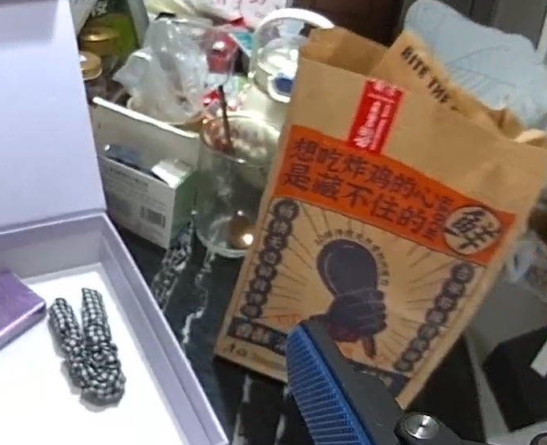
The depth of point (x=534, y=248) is 180 cm.
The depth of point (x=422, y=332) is 30 cm.
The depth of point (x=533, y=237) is 186 cm.
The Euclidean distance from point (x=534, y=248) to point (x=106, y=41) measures 182 cm.
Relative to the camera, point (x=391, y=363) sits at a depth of 33 cm.
